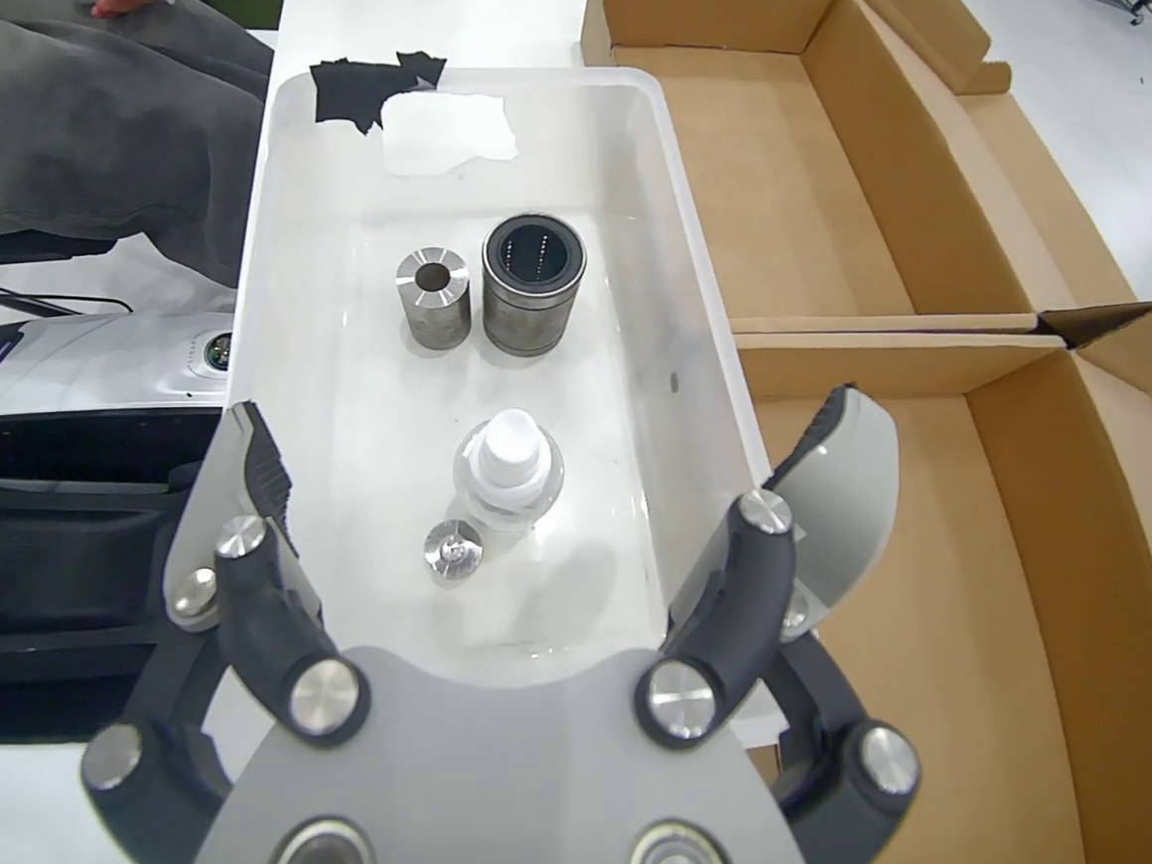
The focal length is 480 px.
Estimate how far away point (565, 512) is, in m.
0.26
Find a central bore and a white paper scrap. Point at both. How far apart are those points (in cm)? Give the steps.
Central bore: at (433, 278), depth ≈ 25.6 cm
White paper scrap: at (448, 131), depth ≈ 26.4 cm
Gap in the image plane ≈ 8.5 cm
Depth gap = 26.4 - 25.6 = 0.8 cm
Distance = sqrt(gap in the image plane^2 + depth gap^2) = sqrt(8.5^2 + 0.8^2) = 8.5 cm
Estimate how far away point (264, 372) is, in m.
0.19
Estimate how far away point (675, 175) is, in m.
0.22
